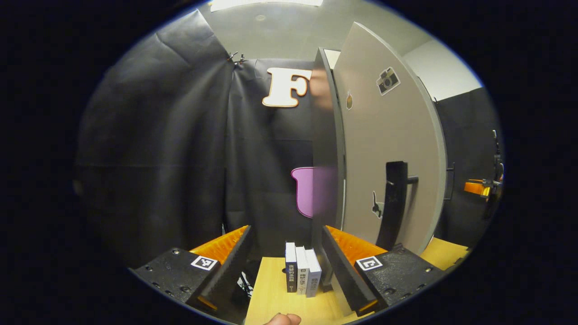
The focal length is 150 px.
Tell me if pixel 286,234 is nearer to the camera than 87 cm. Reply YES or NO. YES
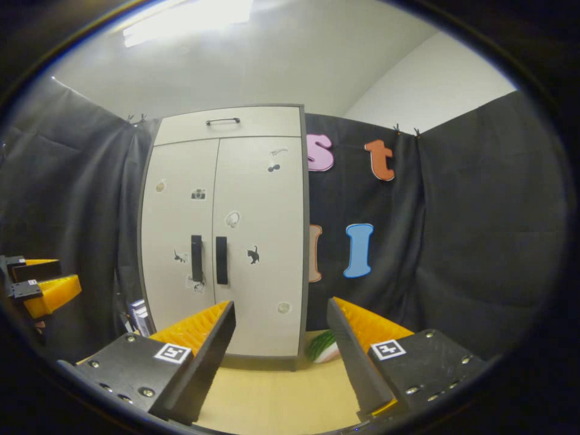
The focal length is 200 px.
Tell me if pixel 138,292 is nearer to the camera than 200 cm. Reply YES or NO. YES
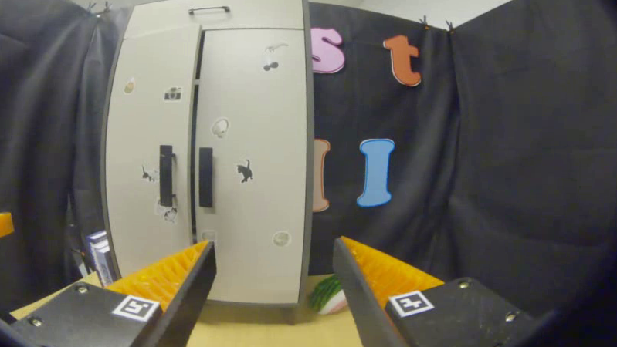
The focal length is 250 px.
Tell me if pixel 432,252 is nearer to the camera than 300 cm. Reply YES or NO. YES
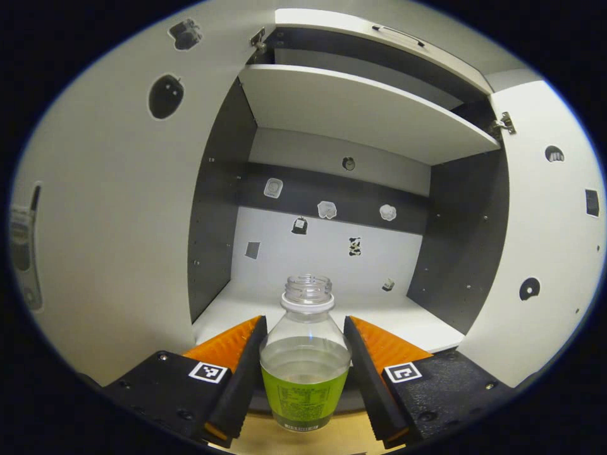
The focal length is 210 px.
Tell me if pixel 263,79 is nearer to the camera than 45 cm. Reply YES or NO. YES
